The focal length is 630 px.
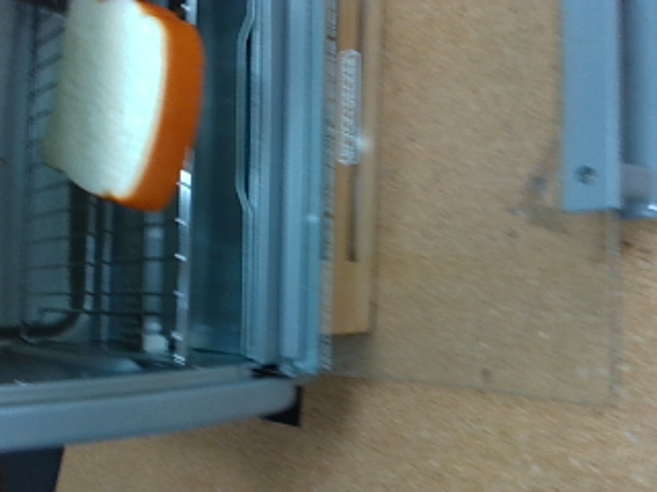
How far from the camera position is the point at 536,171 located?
322 millimetres

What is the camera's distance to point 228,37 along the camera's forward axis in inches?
13.93

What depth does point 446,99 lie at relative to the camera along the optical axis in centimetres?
36.4

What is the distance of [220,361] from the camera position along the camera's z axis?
340 mm

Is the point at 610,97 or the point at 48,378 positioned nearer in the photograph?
the point at 610,97

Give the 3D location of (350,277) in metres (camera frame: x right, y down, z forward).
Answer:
(0.007, 0.020, 0.383)

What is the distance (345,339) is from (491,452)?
118 mm

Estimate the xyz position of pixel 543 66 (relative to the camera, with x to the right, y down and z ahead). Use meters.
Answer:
(0.104, -0.091, 0.324)

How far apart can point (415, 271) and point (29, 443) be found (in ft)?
0.710

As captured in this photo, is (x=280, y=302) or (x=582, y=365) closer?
(x=582, y=365)

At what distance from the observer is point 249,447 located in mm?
475

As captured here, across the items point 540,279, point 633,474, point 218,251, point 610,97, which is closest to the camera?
point 610,97

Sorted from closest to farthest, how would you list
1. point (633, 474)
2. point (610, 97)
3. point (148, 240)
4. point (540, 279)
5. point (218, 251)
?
point (610, 97) → point (633, 474) → point (540, 279) → point (218, 251) → point (148, 240)

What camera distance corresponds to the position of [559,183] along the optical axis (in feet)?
1.028

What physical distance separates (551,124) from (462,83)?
62 millimetres

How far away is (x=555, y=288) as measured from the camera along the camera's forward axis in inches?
12.27

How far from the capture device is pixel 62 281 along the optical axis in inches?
19.10

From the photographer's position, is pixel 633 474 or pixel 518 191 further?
pixel 518 191

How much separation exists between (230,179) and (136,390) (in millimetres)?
128

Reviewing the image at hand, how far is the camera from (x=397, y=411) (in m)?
0.378

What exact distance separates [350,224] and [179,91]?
13.3cm

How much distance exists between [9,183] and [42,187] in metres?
0.022

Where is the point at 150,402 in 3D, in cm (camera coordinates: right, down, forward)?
(-8.6, 7.2, 28.9)
